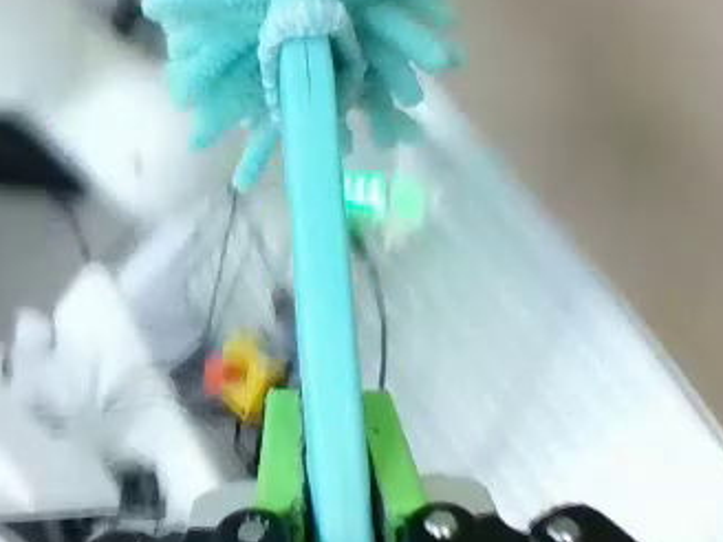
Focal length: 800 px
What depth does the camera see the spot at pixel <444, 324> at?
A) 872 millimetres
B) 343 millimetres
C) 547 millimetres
A)
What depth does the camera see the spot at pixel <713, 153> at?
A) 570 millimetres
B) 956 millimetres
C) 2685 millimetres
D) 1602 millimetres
A)
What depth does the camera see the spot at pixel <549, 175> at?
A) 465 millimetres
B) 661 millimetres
B)
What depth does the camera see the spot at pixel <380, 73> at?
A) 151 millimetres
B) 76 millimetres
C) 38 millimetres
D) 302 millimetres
A)
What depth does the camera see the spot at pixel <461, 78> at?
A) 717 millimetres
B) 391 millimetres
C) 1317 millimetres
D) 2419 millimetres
A)
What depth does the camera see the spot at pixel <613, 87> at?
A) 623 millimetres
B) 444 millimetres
A)
